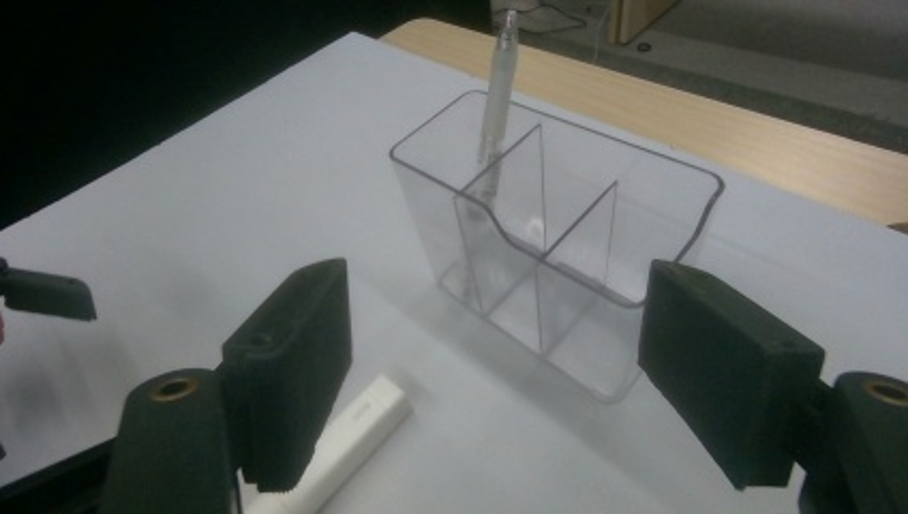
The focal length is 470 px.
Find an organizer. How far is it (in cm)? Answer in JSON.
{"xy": [547, 225], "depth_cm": 25.4}
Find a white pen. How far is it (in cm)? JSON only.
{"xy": [506, 46], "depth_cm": 21.2}
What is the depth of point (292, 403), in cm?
6.8
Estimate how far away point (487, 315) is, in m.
0.265
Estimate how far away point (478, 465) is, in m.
0.219
